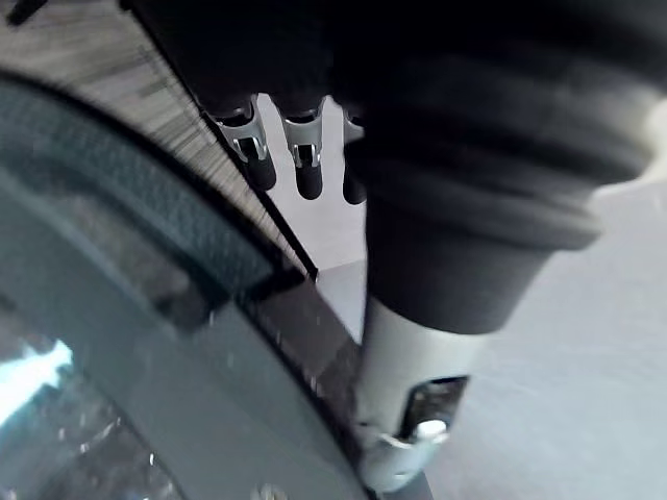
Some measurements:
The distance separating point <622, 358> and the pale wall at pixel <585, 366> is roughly 0.074 metres.
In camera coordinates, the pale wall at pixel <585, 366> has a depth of 0.691 metres.
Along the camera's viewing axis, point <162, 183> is 0.082 metres out.
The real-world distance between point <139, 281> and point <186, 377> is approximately 0.025 metres.
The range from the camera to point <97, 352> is 0.072 metres.
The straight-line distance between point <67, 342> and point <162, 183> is 0.043 metres.
